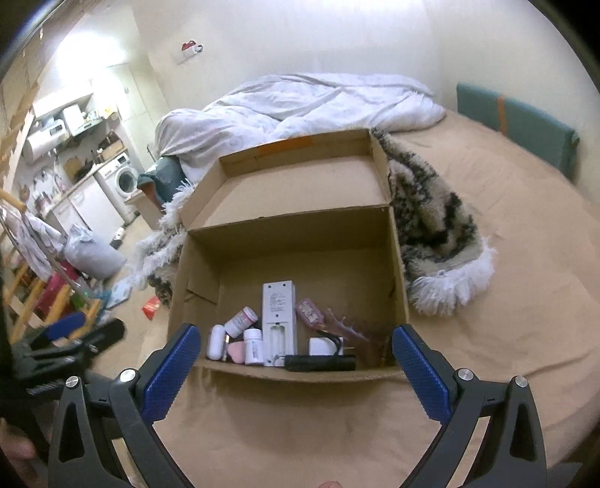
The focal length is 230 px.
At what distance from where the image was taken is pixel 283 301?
318mm

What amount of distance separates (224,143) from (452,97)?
1669 millimetres

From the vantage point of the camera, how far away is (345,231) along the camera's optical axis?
11.72 inches

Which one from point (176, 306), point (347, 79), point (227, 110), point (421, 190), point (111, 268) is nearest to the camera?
point (176, 306)

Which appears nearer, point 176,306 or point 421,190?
point 176,306

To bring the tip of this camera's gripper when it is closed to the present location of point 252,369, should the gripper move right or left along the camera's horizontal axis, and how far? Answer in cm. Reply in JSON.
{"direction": "left", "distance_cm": 5.5}

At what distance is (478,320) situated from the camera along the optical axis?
0.25 meters

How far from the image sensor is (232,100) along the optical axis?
1.11 m

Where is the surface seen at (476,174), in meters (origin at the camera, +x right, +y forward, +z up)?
(0.525, 0.495, 0.252)

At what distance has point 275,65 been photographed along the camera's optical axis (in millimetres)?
1162

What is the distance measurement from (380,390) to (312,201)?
251mm

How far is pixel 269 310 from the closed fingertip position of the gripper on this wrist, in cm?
19.7

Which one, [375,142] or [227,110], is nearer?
[375,142]

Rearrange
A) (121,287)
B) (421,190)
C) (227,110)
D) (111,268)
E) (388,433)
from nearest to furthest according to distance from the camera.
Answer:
(388,433) → (421,190) → (227,110) → (121,287) → (111,268)

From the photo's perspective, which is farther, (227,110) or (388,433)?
(227,110)

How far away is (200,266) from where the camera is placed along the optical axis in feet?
1.10

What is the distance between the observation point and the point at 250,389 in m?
0.28

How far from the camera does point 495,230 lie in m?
0.34

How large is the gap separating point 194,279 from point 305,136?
30.0 cm

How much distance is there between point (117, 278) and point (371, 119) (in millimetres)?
2096

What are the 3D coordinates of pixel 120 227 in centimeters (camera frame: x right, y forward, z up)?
(-212.7, 212.6, 38.9)

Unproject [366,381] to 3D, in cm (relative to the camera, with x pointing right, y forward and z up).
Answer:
(8.4, 25.1, -15.1)

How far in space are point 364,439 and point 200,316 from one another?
0.28 meters

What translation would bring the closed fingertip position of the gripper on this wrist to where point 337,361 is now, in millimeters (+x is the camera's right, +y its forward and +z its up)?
(43, 118, -80)

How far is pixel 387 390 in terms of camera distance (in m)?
0.23

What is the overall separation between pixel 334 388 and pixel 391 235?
19.9 centimetres

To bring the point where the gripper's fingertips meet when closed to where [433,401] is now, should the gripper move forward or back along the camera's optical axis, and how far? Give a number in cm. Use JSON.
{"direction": "back", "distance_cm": 6.8}
